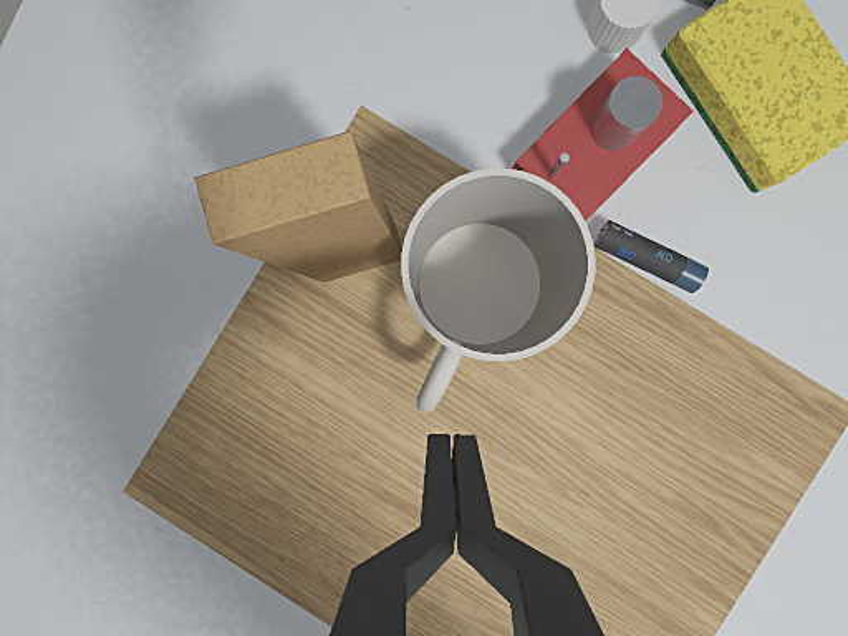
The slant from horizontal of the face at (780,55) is 0 degrees.
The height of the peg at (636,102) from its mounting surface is 0.036 m.
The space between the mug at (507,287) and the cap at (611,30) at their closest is 0.125 m.
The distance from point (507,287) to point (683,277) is 0.103 m.
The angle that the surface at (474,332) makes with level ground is 0 degrees.
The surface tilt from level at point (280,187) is 0 degrees.
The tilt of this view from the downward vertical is 2 degrees.
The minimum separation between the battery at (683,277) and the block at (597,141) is 0.010 m.
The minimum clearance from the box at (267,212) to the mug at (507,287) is 0.009 m.
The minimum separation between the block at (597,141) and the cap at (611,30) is 0.010 m.
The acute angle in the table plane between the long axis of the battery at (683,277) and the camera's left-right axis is 26 degrees.
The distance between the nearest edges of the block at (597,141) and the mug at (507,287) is 0.023 m.
